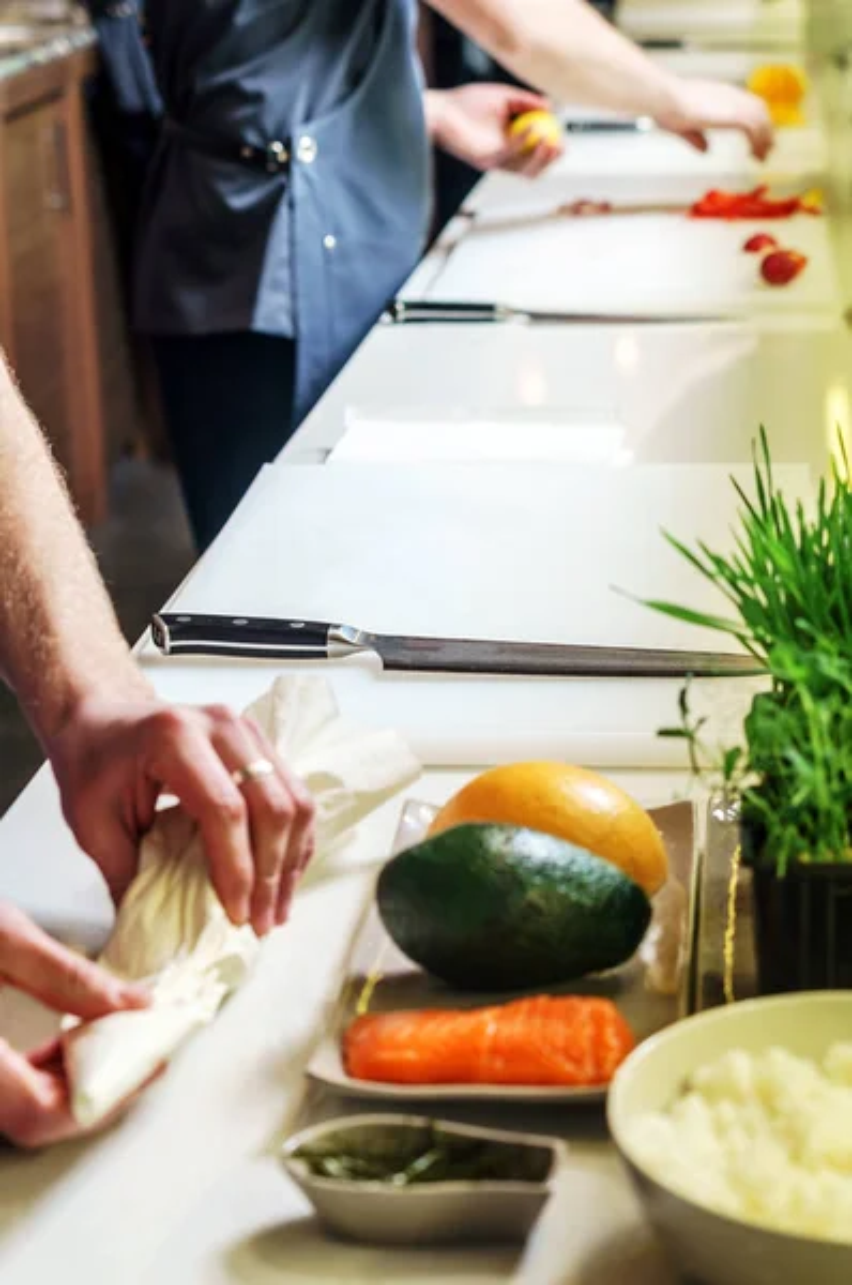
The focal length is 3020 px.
Operator: For this image, determine the depth of the green avocado at (510, 909). A rough figure will do.
Robot: 1.3 metres
Operator: Estimate the physical length of the salmon fillet at (493, 1044) from the picture. A rough figure will do.
Robot: 0.1 metres
Operator: Is the green avocado at (510, 909)'s width under 0.09 metres?
Robot: yep
Operator: Estimate depth: the dark trousers at (223, 416). A rough figure will do.
Robot: 3.2 metres
